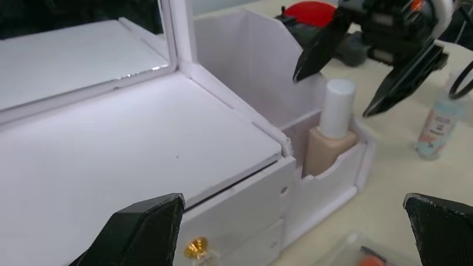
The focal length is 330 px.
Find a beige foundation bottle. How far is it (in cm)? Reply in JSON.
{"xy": [330, 133], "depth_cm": 27.6}
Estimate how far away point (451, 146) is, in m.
0.402
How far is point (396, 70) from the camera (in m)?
0.254
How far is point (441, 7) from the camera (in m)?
0.246
